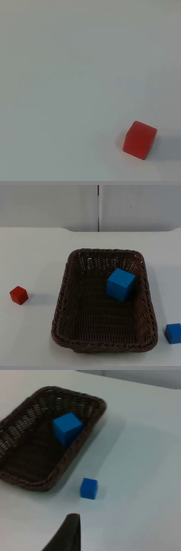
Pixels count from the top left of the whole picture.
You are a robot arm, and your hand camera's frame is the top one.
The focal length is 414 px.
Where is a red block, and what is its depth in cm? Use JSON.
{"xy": [140, 140], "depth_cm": 47.8}
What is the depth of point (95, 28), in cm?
66.7
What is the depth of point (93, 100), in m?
0.56
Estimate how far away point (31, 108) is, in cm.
55.5
